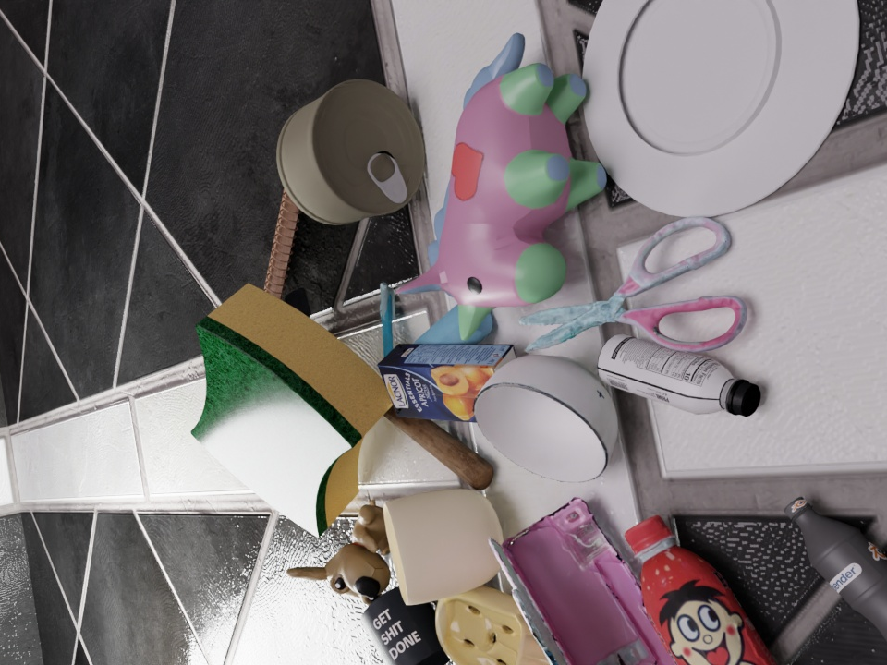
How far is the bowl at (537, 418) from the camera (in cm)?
67.4
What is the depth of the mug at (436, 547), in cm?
79.0
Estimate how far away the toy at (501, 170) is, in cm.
69.0
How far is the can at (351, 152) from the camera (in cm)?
82.2
